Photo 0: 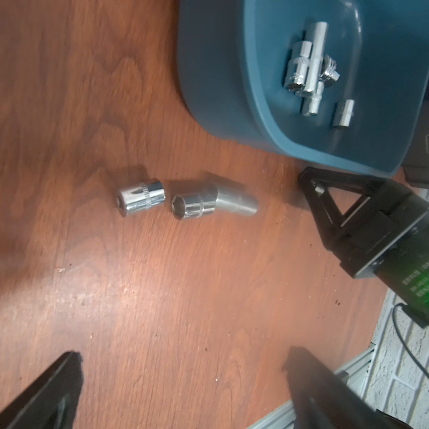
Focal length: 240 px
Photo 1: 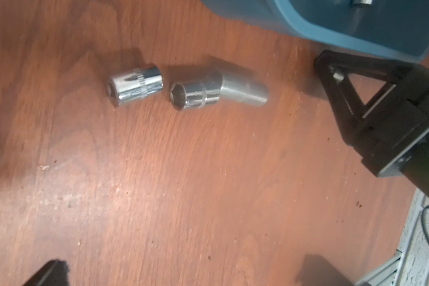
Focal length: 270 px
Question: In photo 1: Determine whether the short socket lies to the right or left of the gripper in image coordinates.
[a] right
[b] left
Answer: b

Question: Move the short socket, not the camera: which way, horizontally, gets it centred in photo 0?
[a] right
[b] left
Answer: a

